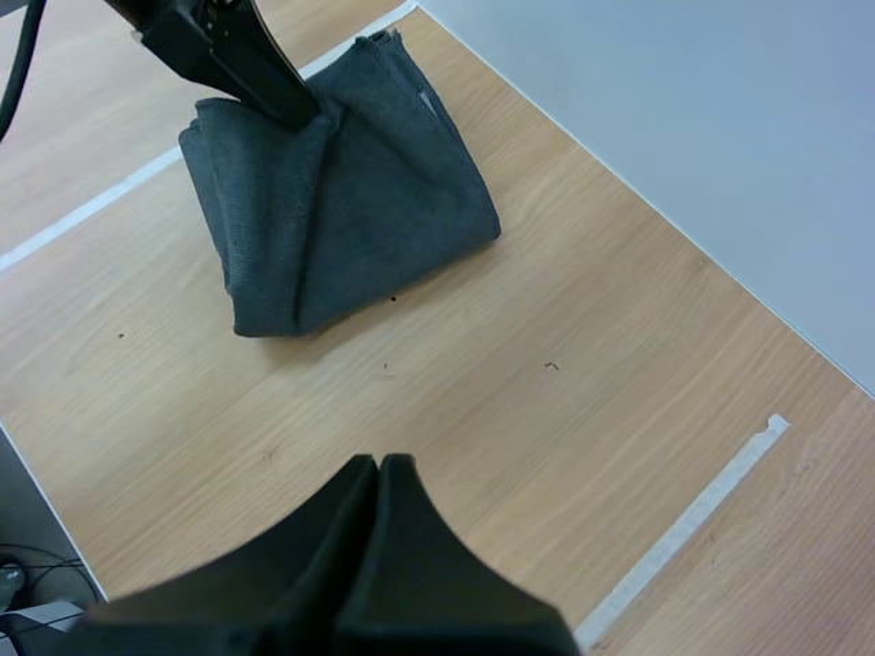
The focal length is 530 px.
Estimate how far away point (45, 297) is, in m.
0.369
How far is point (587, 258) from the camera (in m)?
0.389
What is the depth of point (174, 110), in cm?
42.6
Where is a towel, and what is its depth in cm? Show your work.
Position in the image: (343, 205)
Edge pixels: (211, 234), (459, 134)
Apparent size = √((459 - 211)² + (234 - 134)²) = 267 px
Physical size ≈ 18.9 cm
Distance from the camera = focal length × physical size / apparent size = 530 × 18.9 / 267 = 37.5 cm
